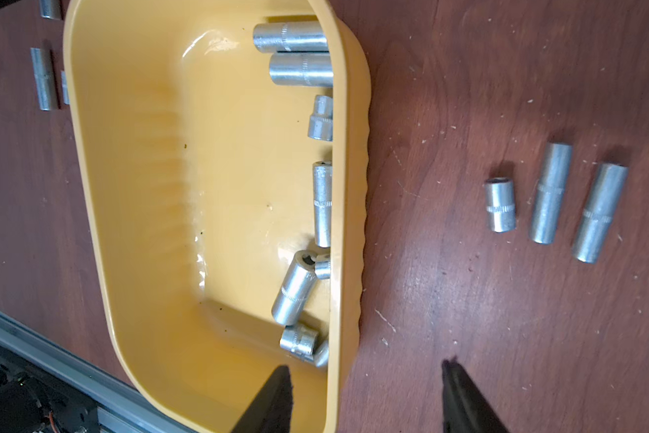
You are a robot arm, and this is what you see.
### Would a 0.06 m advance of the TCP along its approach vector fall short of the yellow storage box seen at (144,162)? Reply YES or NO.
YES

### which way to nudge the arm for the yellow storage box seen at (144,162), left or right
left

